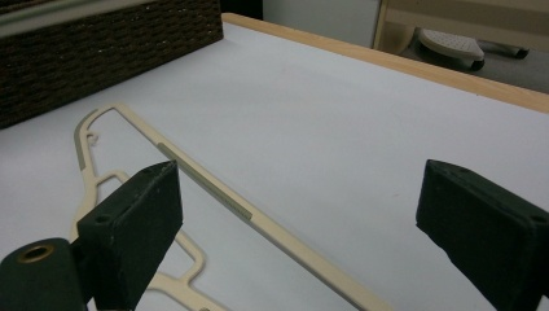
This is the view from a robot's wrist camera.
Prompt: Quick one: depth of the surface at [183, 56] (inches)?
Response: About 19.2 inches

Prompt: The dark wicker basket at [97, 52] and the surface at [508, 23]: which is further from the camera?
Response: The surface at [508, 23]

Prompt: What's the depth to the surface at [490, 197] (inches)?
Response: About 2.7 inches

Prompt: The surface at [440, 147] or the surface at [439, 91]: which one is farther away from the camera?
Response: The surface at [439, 91]

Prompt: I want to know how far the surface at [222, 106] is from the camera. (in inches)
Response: About 14.5 inches

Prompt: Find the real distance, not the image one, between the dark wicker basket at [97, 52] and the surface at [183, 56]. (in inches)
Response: About 5.4 inches

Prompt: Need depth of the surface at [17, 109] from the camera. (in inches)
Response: About 13.9 inches

